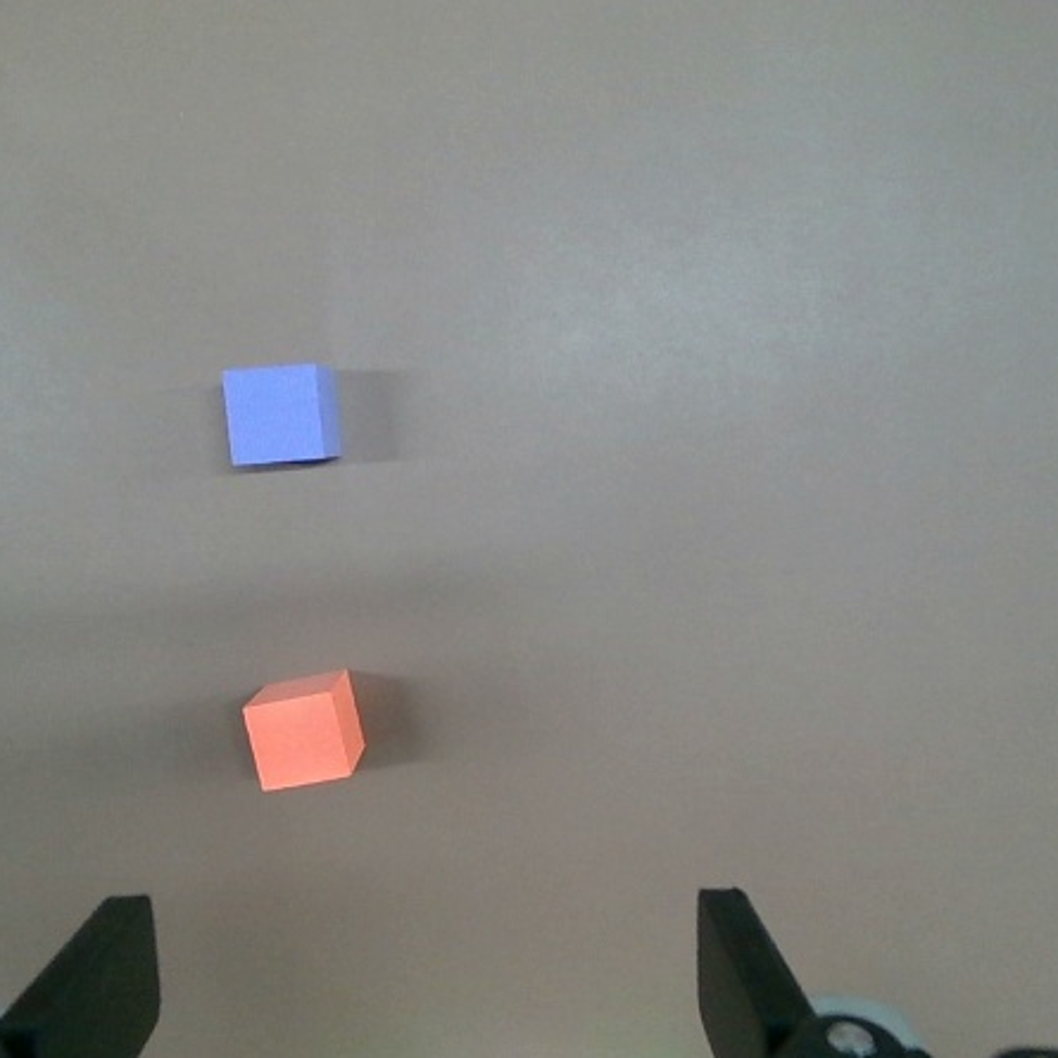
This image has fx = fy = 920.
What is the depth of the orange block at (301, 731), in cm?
62.5
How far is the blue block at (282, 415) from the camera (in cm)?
57.7
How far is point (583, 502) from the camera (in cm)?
65.1
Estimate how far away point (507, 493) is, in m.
0.651
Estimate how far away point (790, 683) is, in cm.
66.7
